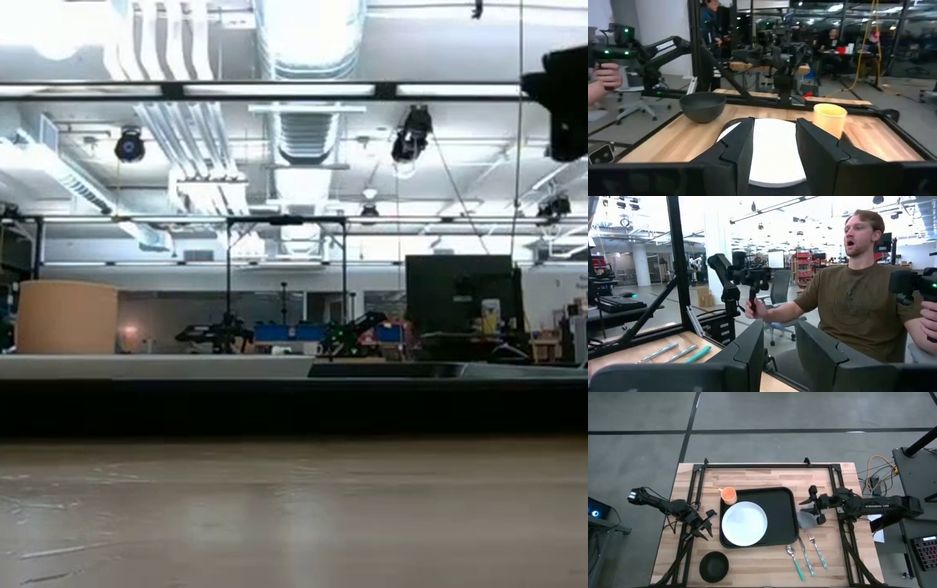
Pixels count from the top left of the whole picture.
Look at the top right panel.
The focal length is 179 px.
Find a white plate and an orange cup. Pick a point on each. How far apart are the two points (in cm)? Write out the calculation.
White plate: pixel (773, 149), depth: about 45.4 cm
Orange cup: pixel (830, 117), depth: about 47.9 cm
Offset in the image plane: about 17.2 cm
Depth offset = 47.9 - 45.4 = 2.5 cm
Distance = sqrt(offset in the image plane^2 + depth offset^2) = sqrt(17.2^2 + 2.5^2) = 17.4 cm
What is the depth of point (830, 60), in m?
3.780
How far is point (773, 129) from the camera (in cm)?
53.5
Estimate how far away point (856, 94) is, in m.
3.418
